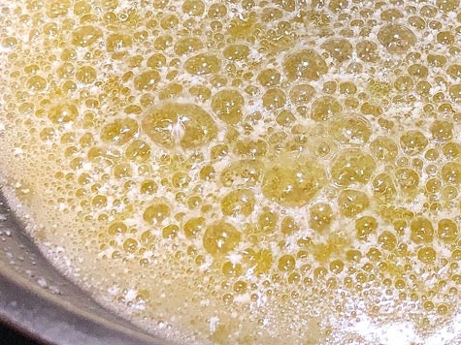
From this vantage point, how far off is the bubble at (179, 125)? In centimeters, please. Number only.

26.7

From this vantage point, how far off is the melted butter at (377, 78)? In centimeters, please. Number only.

27.4

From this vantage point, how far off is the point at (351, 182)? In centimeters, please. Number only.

25.7

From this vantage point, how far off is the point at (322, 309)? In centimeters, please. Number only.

24.2

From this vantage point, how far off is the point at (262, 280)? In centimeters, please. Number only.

24.5

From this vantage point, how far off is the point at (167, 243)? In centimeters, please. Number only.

25.0

